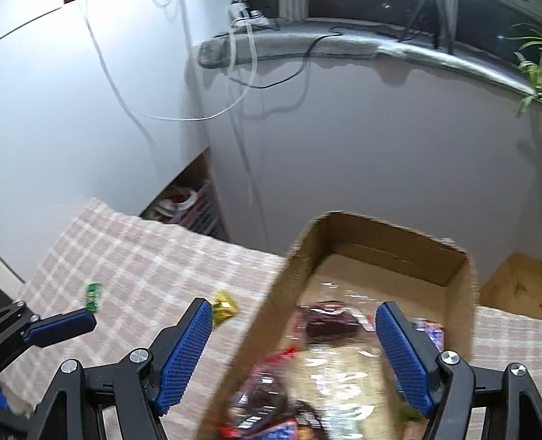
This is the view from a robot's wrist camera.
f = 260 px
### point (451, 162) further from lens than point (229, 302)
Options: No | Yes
Yes

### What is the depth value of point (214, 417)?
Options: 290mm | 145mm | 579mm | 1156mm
145mm

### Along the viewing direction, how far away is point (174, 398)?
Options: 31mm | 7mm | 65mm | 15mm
65mm

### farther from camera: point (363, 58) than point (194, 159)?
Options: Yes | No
No

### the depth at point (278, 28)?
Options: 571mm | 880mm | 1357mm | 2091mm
571mm

